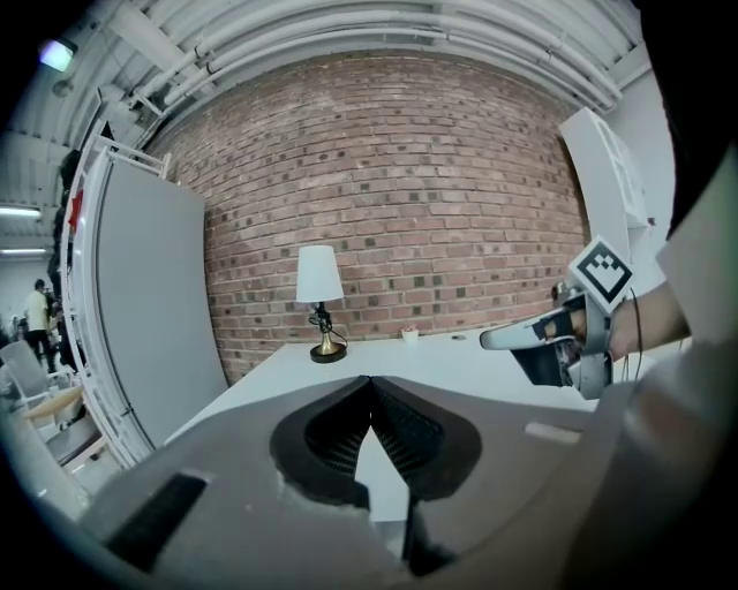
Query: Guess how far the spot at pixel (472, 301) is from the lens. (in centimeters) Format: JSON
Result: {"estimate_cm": 68.6}
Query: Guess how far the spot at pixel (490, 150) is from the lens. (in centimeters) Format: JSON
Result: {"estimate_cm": 60.8}
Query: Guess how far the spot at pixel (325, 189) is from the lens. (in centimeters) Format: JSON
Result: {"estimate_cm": 65.7}
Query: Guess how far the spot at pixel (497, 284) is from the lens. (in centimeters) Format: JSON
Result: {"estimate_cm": 67.5}
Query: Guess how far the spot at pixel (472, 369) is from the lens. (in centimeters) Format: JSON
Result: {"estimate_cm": 42.0}
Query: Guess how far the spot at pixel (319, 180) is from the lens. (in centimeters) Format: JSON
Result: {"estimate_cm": 65.3}
